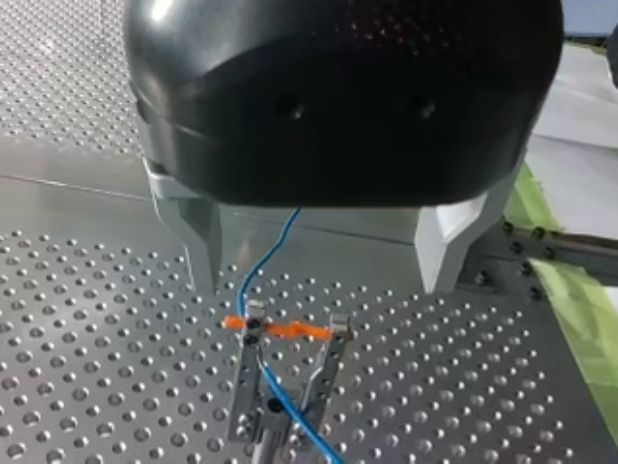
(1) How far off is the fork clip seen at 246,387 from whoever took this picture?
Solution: Estimated at 0.190 m.
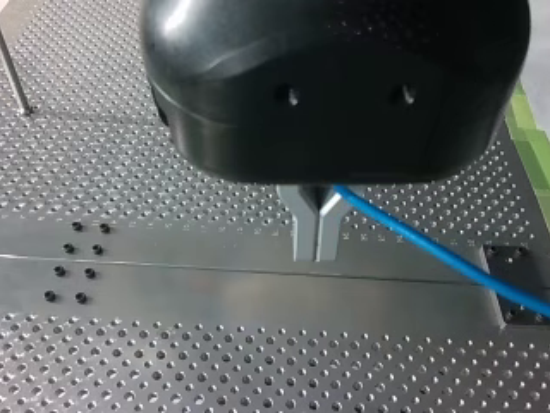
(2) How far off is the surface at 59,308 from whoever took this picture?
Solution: Estimated at 0.505 m.
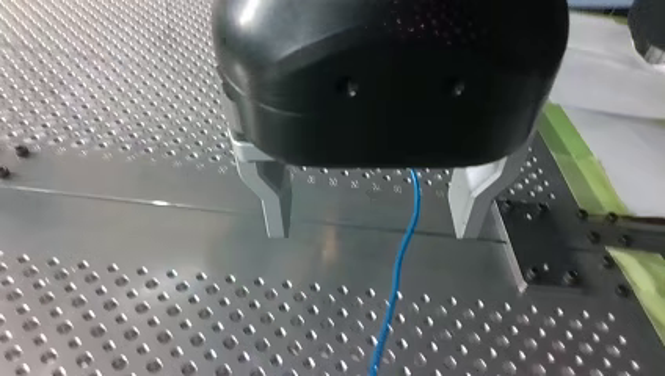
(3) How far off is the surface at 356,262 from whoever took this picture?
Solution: Estimated at 0.363 m.
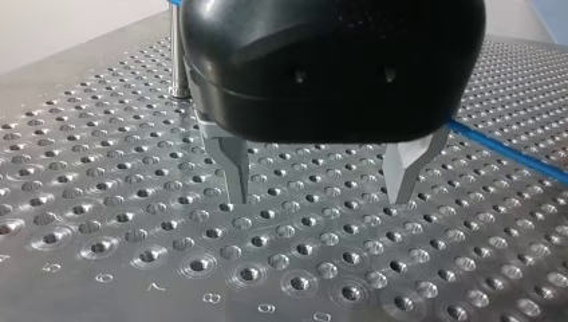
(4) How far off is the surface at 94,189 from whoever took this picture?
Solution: Estimated at 0.194 m.
